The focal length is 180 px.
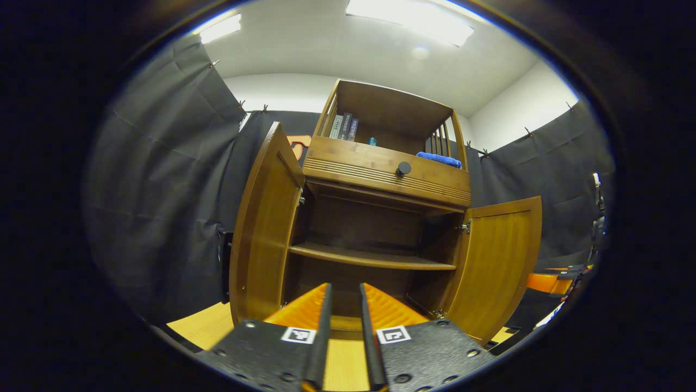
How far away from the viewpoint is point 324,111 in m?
0.550

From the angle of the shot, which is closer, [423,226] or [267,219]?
[267,219]

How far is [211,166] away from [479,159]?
6.042 ft

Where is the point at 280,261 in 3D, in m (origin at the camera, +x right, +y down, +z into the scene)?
(-0.154, 0.164, 0.362)

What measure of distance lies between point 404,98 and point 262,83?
7.174ft

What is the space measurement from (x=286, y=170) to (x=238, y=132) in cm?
110.7

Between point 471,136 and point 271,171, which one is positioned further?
point 471,136

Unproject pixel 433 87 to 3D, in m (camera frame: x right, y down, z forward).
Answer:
(1.099, -1.593, 1.561)

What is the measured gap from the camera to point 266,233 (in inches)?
9.94

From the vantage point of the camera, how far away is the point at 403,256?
653 mm

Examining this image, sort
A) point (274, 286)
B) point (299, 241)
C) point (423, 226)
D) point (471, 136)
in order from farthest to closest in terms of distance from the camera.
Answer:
point (471, 136)
point (423, 226)
point (299, 241)
point (274, 286)

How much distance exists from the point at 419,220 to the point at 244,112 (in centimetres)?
150.0

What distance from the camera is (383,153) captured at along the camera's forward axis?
0.498 metres

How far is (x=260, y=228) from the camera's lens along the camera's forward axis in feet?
0.743

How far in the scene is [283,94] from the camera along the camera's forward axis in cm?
171.3

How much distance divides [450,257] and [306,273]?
612 mm

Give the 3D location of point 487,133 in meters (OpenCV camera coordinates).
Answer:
(1.665, -0.880, 1.409)

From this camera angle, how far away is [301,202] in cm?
46.9

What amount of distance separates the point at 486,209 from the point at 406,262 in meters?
0.320

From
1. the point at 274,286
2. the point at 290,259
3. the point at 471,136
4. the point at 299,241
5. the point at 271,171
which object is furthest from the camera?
the point at 471,136

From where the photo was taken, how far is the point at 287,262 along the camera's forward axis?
408 millimetres

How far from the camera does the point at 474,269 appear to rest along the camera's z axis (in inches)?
14.38

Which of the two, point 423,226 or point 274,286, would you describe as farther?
point 423,226
